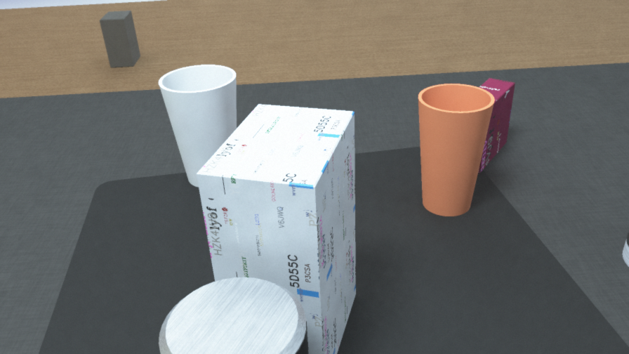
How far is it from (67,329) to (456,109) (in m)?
0.388

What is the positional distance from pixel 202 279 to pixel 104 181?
0.222 metres

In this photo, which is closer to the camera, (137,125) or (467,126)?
(467,126)

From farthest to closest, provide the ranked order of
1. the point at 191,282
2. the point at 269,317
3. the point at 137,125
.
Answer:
the point at 137,125 → the point at 191,282 → the point at 269,317

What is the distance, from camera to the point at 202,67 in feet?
1.982

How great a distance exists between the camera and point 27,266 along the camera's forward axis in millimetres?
508

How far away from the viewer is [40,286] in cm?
48.3

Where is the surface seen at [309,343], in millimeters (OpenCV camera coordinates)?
(-3, 104, 357)

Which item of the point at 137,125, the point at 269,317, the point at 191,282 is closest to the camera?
the point at 269,317

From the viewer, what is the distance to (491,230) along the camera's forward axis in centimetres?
52.3

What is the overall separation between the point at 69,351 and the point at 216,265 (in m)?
0.160

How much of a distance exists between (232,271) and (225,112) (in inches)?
10.18

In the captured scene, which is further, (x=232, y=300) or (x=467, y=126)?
(x=467, y=126)

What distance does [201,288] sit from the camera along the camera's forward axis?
306 millimetres

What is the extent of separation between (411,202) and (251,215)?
11.14 inches

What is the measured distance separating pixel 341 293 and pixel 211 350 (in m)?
0.145

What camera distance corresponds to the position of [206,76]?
1.995 feet

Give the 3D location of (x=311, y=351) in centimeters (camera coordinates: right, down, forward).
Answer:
(-0.2, 11.1, 36.0)

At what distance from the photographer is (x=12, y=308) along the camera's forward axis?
0.461 meters

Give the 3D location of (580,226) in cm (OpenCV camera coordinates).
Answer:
(24.6, 4.6, 52.4)

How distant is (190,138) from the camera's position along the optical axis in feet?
1.875

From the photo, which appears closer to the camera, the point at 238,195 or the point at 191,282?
the point at 238,195

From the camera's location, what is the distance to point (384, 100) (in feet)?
2.608
